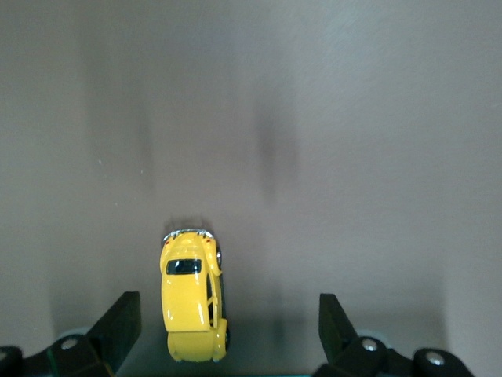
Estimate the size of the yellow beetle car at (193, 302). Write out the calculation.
Real size ≈ 10.1 cm
Opposite edges: (186, 228), (199, 361)
Size in the image = √((199 − 186)² + (361 − 228)²) = 134 px
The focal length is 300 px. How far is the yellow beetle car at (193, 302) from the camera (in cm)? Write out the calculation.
Distance = focal length × real size / size in the image = 300 × 10.1 / 134 = 22.6 cm
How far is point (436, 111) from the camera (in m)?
0.228
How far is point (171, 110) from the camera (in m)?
0.242
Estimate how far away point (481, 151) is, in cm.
22.9
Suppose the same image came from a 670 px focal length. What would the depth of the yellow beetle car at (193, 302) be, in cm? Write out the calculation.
Distance = focal length × real size / size in the image = 670 × 10.1 / 134 = 50.5 cm
